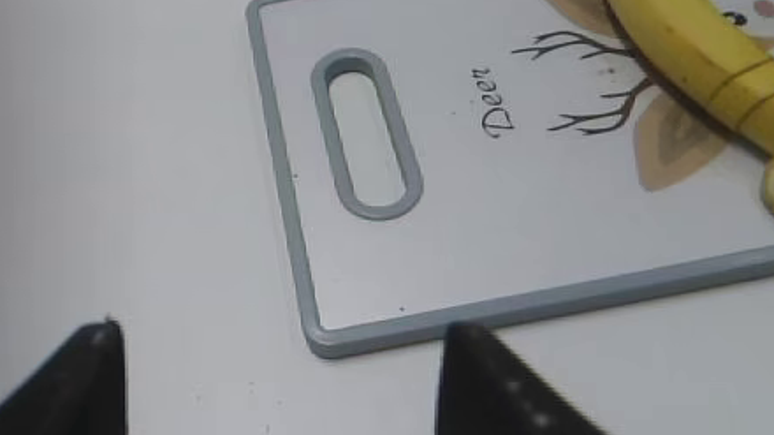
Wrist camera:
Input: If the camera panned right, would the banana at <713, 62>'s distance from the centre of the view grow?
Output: no
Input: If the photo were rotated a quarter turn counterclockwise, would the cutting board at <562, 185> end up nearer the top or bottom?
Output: top
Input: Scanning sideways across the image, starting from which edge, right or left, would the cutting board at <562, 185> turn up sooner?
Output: right
